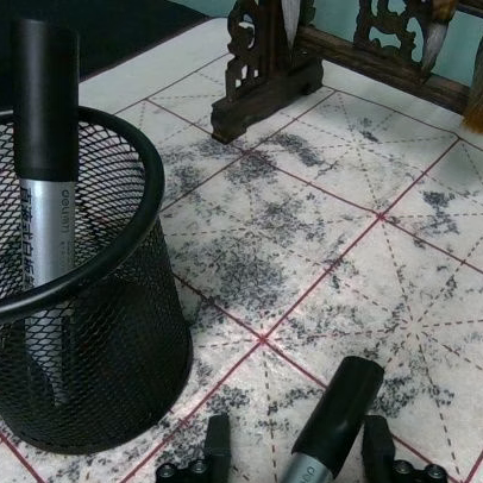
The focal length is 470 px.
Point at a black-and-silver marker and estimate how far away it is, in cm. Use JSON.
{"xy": [327, 437], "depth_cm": 16.7}
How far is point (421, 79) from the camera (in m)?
0.24
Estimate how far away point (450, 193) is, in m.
0.27
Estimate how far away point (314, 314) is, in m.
0.22
